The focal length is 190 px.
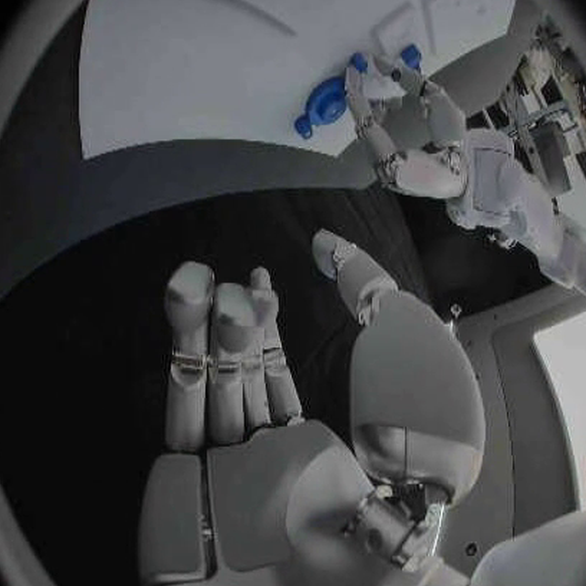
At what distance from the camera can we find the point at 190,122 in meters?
0.138

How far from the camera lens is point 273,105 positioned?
0.173 m

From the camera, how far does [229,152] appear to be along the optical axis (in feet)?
0.672

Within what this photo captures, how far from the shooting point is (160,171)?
0.528ft

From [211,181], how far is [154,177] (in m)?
0.083

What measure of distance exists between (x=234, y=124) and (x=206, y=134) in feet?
0.102

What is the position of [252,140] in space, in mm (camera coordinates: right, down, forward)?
(-51, -149, 206)

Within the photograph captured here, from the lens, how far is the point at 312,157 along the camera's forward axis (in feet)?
1.045

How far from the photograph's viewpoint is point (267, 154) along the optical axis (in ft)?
0.821

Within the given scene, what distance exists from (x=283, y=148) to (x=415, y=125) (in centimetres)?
36.4

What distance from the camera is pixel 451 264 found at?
1.921 meters

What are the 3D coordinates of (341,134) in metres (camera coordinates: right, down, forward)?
(0.079, -0.220, 0.285)

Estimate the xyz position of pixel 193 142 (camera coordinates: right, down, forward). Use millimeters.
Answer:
(-101, -122, 160)

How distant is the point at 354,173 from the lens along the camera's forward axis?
1.657 ft

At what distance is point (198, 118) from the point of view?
14.0 centimetres
